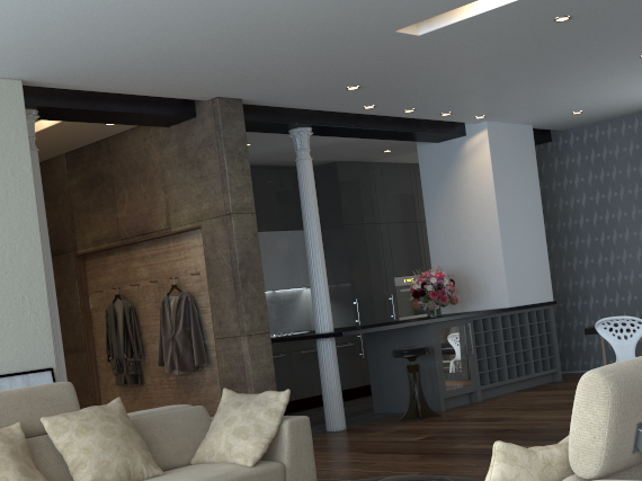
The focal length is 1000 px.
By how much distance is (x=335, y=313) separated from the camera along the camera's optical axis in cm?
1274

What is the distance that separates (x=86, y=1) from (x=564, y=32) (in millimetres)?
3718

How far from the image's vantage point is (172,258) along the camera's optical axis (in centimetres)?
895

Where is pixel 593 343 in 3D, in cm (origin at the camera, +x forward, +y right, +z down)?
(1227, 334, 126)

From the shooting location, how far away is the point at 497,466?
7.77ft

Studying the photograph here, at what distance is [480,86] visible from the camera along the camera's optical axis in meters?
9.19

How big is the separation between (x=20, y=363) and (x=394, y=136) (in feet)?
17.4

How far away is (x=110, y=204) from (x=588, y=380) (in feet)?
24.8

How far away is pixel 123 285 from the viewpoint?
9485mm

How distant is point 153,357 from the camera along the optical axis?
9204 millimetres

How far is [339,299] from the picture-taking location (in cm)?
1268

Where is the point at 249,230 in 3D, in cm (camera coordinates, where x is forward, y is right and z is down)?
(833, -60, -8)

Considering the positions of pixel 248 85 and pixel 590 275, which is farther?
pixel 590 275

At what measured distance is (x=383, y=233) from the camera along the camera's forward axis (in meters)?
13.1

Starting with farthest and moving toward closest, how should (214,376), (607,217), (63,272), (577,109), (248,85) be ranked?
(607,217), (577,109), (63,272), (214,376), (248,85)

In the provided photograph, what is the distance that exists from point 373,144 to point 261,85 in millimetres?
3845

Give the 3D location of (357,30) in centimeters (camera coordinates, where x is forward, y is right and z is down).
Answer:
(686, 25, -141)

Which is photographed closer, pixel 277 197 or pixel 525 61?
pixel 525 61

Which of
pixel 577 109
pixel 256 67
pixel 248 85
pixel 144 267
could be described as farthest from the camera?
pixel 577 109

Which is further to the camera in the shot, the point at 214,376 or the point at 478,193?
the point at 478,193

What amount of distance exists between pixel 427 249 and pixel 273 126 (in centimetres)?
494

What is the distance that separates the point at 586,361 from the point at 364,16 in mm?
7159

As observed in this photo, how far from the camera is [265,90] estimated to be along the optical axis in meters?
8.28
